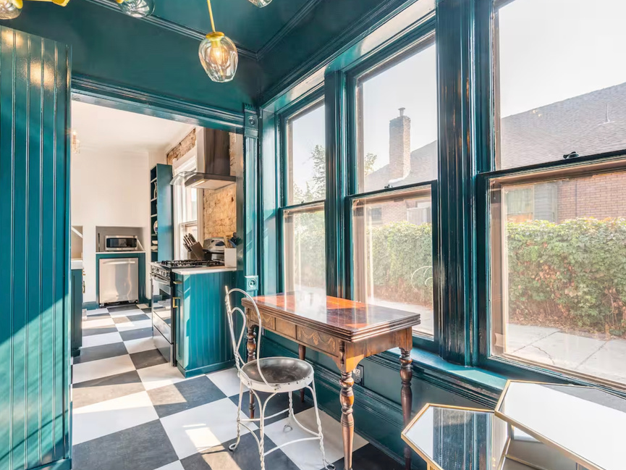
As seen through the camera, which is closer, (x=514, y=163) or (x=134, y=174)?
(x=514, y=163)

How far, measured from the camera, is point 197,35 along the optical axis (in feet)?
8.67

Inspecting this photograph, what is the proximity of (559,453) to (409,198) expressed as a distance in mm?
1371

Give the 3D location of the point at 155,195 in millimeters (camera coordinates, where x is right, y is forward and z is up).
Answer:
(-2952, 6180, 743)

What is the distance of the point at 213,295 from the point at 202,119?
1597mm

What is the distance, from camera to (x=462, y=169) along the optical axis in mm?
1661

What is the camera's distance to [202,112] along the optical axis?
2.73 m

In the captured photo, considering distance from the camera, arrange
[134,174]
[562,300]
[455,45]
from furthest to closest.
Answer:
1. [134,174]
2. [455,45]
3. [562,300]

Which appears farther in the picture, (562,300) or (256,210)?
(256,210)

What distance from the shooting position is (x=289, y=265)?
10.2 ft

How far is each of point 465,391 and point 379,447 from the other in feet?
2.49

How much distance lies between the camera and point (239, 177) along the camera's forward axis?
3180mm

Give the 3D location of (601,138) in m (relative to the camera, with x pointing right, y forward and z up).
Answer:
(1.11, 1.30, 0.37)

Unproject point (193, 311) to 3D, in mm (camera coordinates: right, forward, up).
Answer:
(-1107, 3070, -710)

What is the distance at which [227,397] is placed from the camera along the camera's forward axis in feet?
8.67

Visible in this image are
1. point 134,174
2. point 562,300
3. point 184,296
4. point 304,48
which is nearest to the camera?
point 562,300

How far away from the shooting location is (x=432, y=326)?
6.28 feet

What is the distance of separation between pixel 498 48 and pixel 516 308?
123 centimetres

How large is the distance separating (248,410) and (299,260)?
1.24 metres

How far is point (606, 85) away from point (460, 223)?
75 cm

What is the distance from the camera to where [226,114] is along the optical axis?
2882 millimetres

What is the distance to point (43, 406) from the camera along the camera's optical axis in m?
1.75

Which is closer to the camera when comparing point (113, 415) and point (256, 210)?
point (113, 415)
